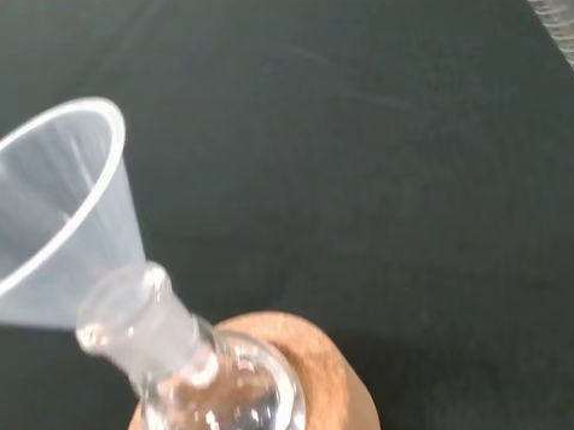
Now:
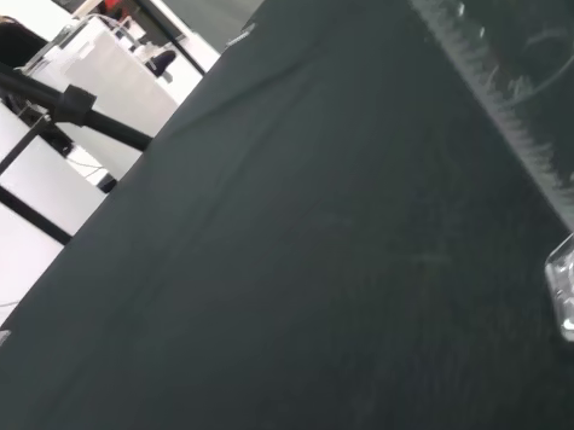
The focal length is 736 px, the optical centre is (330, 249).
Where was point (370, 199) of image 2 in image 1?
[339, 45]
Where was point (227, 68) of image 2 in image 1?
out of view
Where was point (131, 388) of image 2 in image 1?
hidden
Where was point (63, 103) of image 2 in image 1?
out of view
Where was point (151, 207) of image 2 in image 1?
[86, 0]
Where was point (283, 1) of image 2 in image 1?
out of view
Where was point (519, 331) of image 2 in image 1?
[467, 170]
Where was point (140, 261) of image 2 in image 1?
[82, 53]
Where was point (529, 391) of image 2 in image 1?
[472, 211]
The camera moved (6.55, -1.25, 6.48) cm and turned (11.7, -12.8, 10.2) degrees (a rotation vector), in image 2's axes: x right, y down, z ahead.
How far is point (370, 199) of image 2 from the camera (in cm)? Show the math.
In image 1: (339, 45)
Lens distortion: small
Without the rotation = (339, 45) rotated by (-11.7, 12.8, -10.2) degrees = (480, 184)
Shift in x = 480 - 370 = 110 px
Pixels from centre = 480 - 330 = 150 px
Depth = (focal length · move right - pixels from centre · move ahead) / shift = (736 · 6.55 - 150 · 6.48) / 110 = (4820.8 - 972) / 110 = 3848.8 / 110 = 35.0 cm
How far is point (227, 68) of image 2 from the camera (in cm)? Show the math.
In image 1: out of view, so can't triangulate
Depth by eye ≈ 76.4 cm
